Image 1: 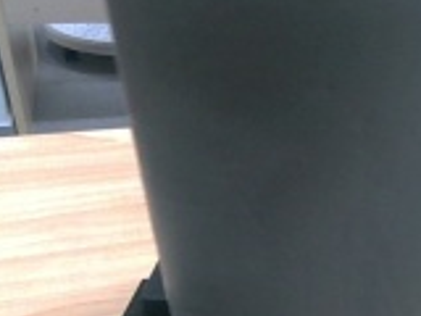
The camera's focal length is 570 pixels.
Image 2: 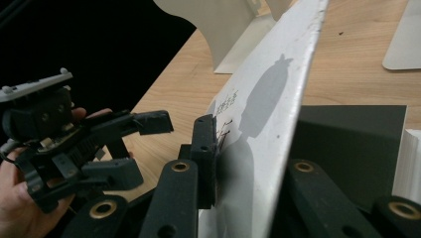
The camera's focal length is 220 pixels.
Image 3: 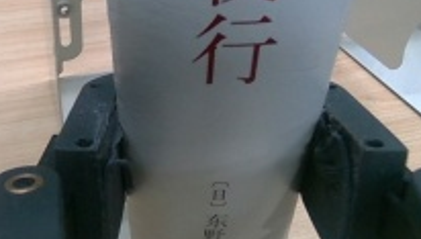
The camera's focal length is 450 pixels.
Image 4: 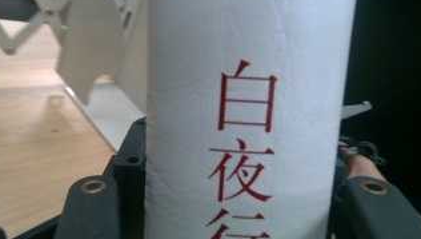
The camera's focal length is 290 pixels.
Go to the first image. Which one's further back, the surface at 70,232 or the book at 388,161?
The surface at 70,232
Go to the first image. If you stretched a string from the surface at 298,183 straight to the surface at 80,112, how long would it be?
1.731 metres
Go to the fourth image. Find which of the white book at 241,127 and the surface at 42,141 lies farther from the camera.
The surface at 42,141
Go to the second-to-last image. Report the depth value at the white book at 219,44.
0.065 metres
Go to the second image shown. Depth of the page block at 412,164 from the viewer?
0.125 metres
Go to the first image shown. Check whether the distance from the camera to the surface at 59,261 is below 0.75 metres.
Yes
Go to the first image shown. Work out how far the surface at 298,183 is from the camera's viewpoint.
0.046 metres
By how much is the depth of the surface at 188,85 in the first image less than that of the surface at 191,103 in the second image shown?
0.302 metres
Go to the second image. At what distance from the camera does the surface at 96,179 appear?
0.152 metres
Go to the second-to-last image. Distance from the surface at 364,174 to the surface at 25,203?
0.054 metres
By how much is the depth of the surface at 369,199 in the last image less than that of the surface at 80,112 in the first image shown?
1.660 metres
